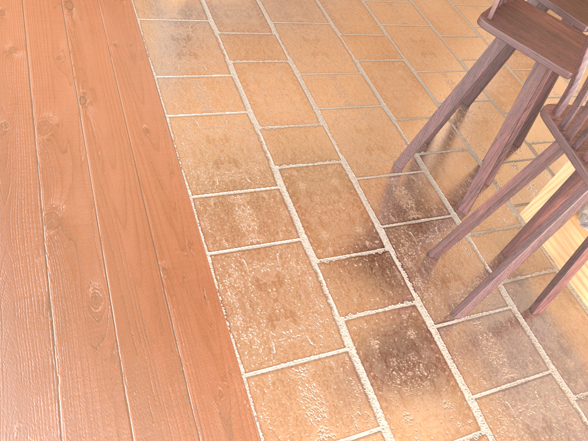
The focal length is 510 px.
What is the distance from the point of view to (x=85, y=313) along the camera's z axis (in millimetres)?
1772

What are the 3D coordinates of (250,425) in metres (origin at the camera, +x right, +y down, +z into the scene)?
(-0.14, 0.67, 1.67)

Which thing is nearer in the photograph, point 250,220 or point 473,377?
point 473,377

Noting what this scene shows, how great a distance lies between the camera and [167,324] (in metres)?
1.82

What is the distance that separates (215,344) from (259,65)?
5.64 ft

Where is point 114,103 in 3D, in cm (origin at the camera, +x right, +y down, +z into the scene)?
(-86, -56, 244)

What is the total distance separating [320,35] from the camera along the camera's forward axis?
326 centimetres

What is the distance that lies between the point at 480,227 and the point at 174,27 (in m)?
2.02

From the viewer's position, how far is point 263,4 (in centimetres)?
333

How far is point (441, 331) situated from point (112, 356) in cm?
126

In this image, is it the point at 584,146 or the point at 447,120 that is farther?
the point at 447,120

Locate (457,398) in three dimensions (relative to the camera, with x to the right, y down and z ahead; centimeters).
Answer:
(61, 67, 191)

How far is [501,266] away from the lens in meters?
1.92

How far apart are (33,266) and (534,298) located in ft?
6.87

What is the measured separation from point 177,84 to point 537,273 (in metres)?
2.01

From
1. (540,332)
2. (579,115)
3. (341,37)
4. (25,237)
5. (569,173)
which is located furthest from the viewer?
(341,37)

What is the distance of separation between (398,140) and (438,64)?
944 mm

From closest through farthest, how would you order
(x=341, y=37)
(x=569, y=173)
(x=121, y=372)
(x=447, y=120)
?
1. (x=121, y=372)
2. (x=569, y=173)
3. (x=447, y=120)
4. (x=341, y=37)

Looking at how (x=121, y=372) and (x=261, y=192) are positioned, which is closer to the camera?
(x=121, y=372)

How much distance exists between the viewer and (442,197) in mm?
2579

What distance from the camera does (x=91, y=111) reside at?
2373 mm

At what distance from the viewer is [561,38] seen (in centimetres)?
205

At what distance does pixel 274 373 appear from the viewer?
1.80 metres
